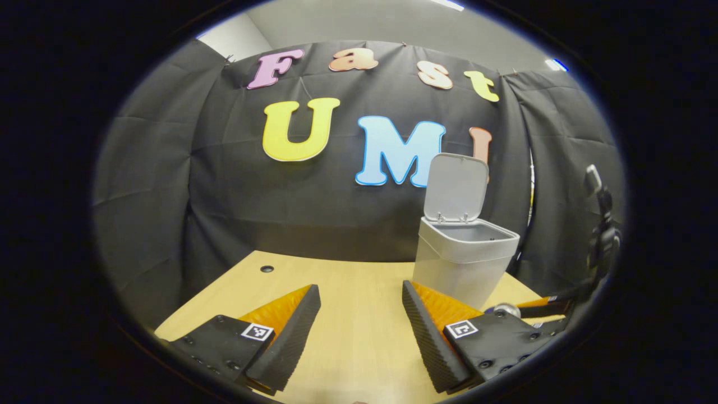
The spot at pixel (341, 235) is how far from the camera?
around 72.7 cm

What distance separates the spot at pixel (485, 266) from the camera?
around 29.2 cm

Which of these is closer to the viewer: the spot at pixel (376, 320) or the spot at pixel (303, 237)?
the spot at pixel (376, 320)

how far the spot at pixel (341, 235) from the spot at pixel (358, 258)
around 14.2 cm

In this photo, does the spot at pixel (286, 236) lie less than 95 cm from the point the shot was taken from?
yes

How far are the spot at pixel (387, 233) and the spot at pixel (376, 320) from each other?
around 42.0 cm

